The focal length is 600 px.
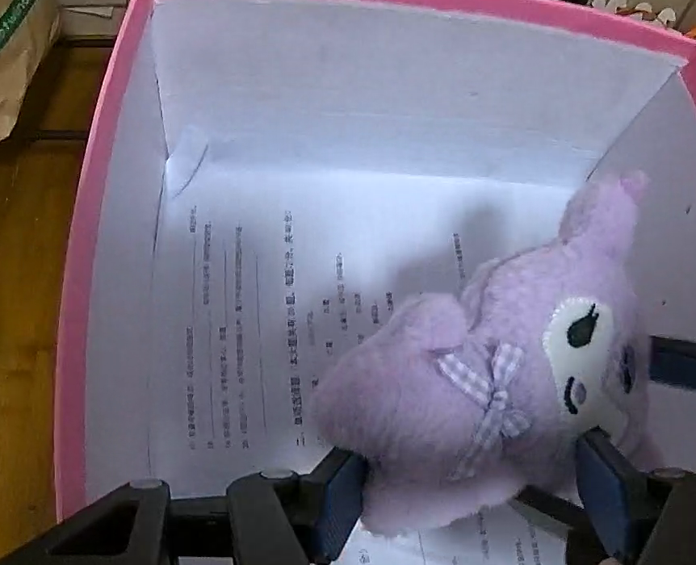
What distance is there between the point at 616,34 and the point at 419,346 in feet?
0.45

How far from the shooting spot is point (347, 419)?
0.15 metres

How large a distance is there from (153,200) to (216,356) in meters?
0.06

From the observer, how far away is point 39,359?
2.827ft

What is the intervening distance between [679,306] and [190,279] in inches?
7.58

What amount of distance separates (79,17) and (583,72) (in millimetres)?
1142

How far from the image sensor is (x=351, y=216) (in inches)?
10.18

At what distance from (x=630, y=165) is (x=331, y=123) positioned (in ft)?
0.42

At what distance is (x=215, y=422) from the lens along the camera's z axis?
0.22m

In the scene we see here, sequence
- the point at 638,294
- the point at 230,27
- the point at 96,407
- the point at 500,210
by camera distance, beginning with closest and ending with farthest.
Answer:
the point at 96,407, the point at 230,27, the point at 638,294, the point at 500,210

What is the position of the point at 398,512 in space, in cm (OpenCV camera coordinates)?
(1.1, 5.8, 14.4)

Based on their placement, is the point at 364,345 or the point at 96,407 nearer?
the point at 96,407

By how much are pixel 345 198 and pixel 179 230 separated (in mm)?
73

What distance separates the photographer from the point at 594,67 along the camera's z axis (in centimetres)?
20.4

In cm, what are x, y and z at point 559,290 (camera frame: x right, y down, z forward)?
(5.6, 0.2, 15.3)

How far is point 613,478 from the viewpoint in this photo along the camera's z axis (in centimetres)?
10.9

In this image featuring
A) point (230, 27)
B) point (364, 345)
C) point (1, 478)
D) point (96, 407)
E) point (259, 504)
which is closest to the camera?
point (259, 504)

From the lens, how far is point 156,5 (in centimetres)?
17.2

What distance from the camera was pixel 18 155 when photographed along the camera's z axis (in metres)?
1.00

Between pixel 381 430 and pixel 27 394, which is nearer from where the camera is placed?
pixel 381 430

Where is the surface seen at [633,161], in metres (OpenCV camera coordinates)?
(0.121, -0.054, 0.236)

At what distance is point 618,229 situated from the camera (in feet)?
0.54

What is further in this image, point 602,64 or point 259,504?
point 602,64
